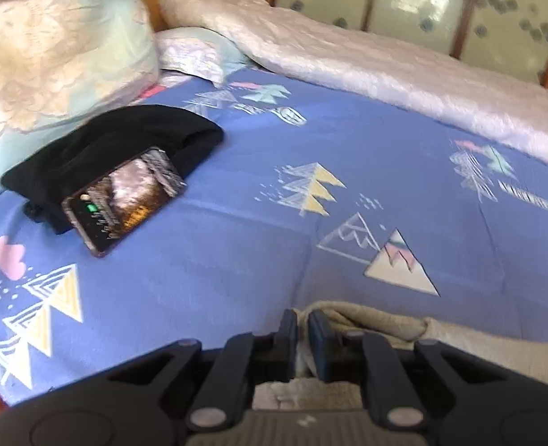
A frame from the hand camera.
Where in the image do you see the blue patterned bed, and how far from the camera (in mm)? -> <343, 165>, 545 mm
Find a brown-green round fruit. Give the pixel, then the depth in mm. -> not in view
